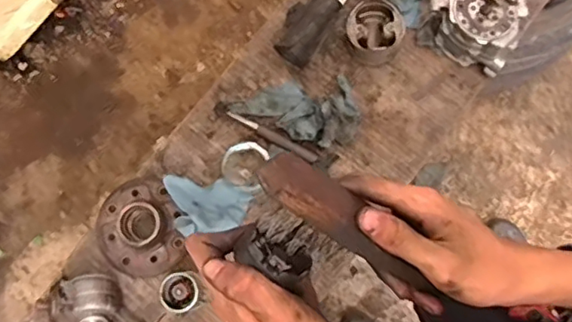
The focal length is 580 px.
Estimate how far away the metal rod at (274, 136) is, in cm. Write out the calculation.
Endpoints: (223, 113), (318, 162)
True size ≈ 16.6 cm
Size in the image = √((318 − 223)² + (162 − 113)²) = 107 px
Distance = focal length × true size / size in the image = 580 × 16.6 / 107 = 90.0 cm
